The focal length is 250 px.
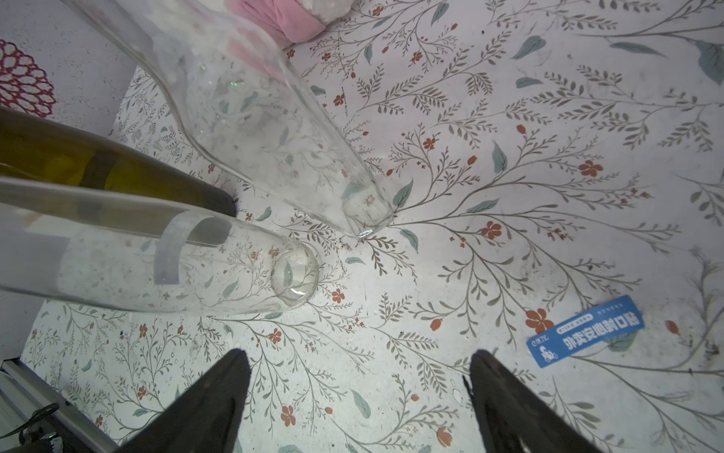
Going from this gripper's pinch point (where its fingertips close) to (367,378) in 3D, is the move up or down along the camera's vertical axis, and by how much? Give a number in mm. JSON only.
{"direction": "down", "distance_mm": 90}

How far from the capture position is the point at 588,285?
0.198 m

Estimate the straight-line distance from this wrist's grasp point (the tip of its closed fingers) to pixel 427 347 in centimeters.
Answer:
15.9

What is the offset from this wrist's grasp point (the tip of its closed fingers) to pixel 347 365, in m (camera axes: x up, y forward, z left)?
(-0.084, 0.158, 0.012)

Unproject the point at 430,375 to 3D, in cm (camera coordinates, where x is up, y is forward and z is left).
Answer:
(-12.6, 22.4, -6.3)

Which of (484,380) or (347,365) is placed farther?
(347,365)

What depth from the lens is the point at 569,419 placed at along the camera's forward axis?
184 mm

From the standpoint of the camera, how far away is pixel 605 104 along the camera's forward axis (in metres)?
0.224

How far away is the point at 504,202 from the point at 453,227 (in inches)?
1.97

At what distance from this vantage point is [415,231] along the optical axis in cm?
26.1

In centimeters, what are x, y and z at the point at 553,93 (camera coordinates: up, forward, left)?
(11.5, 24.3, -18.7)

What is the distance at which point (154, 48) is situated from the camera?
91mm

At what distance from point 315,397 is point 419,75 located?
355 millimetres

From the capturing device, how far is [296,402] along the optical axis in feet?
0.868

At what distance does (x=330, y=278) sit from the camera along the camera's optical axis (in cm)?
28.4

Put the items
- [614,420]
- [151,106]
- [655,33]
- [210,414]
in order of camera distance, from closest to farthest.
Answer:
[210,414], [614,420], [655,33], [151,106]

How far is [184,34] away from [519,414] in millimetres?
158

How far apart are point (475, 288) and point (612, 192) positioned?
13.0cm

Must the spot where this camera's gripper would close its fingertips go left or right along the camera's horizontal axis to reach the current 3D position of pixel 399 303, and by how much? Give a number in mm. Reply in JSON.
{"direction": "right", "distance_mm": 39}

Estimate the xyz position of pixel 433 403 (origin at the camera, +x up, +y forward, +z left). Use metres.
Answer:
(-0.146, 0.218, -0.064)

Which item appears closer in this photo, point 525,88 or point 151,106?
point 525,88

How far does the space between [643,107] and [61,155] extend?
1.638ft

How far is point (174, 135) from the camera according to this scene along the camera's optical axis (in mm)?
487

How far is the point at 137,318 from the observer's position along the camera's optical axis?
15.56 inches

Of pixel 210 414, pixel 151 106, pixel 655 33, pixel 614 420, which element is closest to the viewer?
pixel 210 414

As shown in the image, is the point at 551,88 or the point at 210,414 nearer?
the point at 210,414

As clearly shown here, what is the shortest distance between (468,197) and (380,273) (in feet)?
0.369
